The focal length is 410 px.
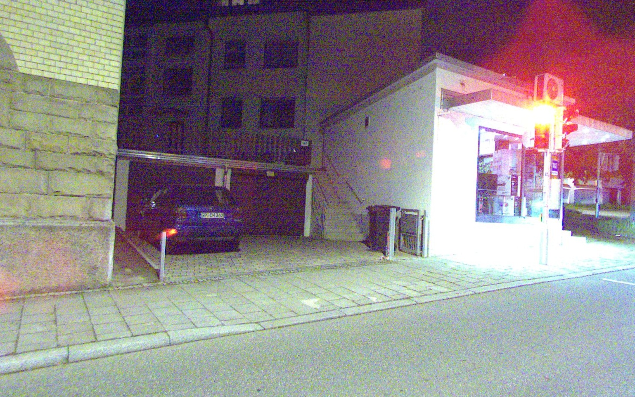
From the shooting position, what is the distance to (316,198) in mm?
13504

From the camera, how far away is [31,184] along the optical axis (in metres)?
5.00

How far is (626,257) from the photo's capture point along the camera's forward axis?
32.4 feet

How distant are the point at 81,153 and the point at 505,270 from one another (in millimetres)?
7220

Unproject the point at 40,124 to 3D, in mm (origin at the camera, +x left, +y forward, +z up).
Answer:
(3564, 5037, 921)

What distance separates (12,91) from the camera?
4.83 m

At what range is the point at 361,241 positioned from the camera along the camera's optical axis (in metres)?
10.9

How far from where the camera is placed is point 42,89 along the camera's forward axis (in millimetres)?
5023

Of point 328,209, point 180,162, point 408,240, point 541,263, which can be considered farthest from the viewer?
point 328,209

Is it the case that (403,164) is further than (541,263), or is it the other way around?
(403,164)

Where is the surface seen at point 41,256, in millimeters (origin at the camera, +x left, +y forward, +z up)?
(3489, 4979, -706)

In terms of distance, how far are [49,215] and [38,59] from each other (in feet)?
6.33

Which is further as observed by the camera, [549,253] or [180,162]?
[180,162]

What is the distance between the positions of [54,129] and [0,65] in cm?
92

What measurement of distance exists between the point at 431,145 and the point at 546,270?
10.7 feet

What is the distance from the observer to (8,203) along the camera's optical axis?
15.8 ft

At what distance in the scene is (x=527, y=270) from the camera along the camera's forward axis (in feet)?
25.5

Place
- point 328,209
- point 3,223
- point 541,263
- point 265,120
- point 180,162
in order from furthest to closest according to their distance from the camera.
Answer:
point 265,120 → point 328,209 → point 180,162 → point 541,263 → point 3,223

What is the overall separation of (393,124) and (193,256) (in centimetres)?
607

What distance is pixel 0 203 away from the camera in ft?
15.7

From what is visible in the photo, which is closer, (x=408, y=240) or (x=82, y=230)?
(x=82, y=230)

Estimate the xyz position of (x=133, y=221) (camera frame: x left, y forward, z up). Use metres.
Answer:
(5.43, 11.73, -0.64)

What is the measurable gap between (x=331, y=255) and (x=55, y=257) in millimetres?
4992
